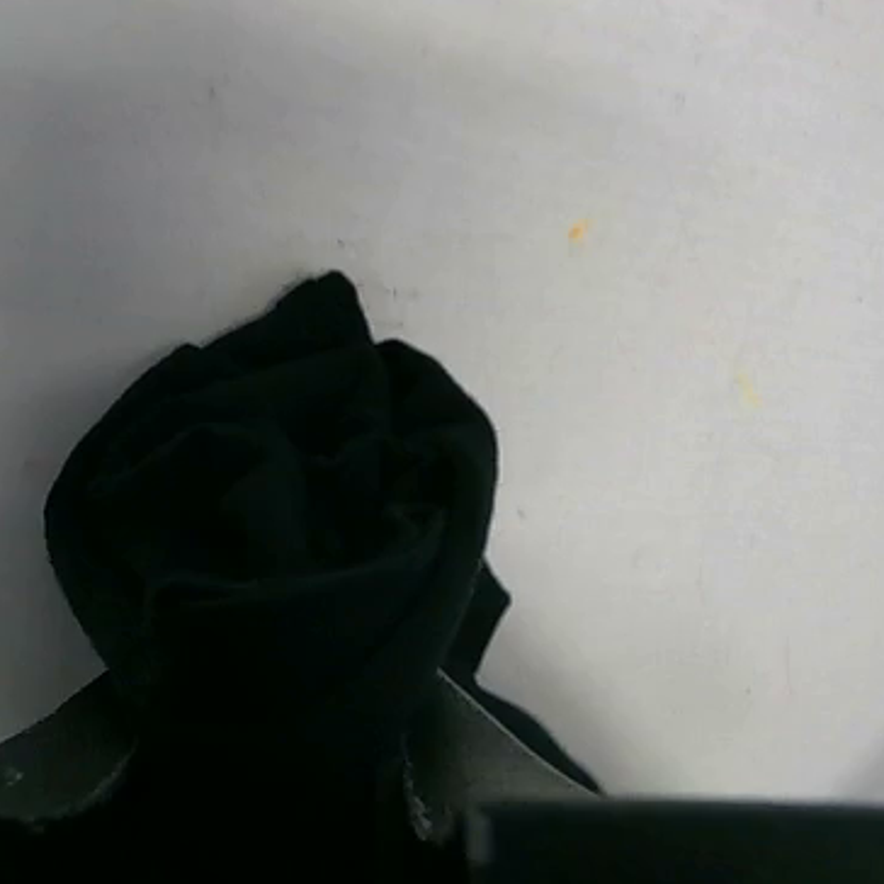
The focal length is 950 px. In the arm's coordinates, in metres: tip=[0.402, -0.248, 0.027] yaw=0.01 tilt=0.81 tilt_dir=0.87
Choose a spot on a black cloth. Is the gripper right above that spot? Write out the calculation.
Black cloth: at (265, 525)
Going straight down, the gripper lands at: (256, 579)
Offset right in the image ~ -0.016 m
Offset up in the image ~ 0.021 m
Image right, in the arm's axes = (cos(yaw), sin(yaw)) = (cos(0.01), sin(0.01)) = (1.000, 0.010)
Image up, in the arm's axes = (-sin(yaw), cos(yaw)) = (-0.010, 1.000)
Move = offset right * image right + offset up * image up = -0.016 * (1.000, 0.010) + 0.021 * (-0.010, 1.000) = (-0.016, 0.021) m
New position = tip + move = (0.402, -0.248) + (-0.016, 0.021) = (0.386, -0.227) m
Length of the move = sqrt((-0.016)**2 + 0.021**2) = 0.026 m
Lined up (within 0.02 m)? 0.026 >= 0.02, so no
